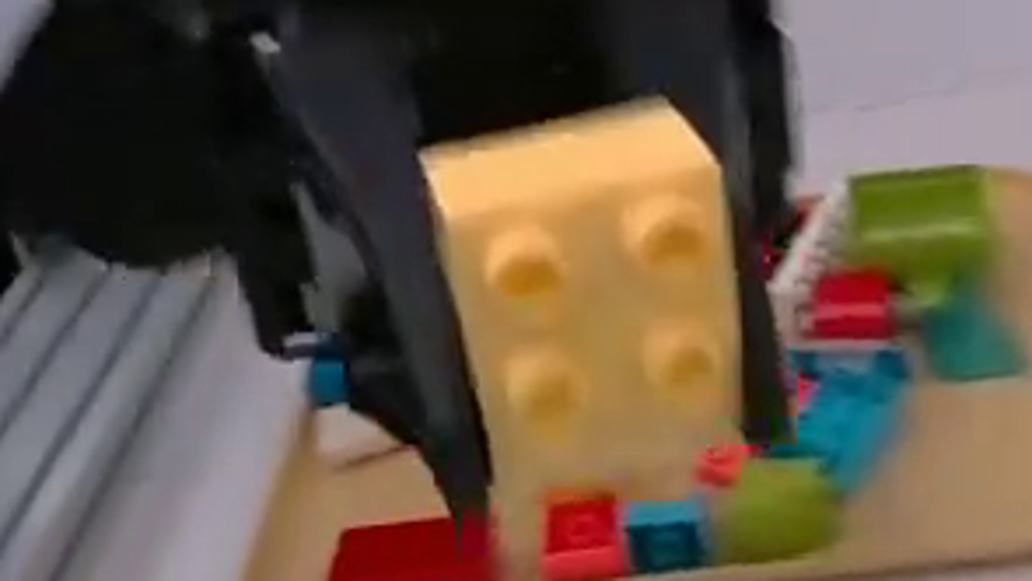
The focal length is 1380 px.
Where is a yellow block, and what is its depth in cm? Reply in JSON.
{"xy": [582, 229], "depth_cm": 15.1}
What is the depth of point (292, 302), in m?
0.248
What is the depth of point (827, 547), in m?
0.518
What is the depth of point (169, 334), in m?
0.759
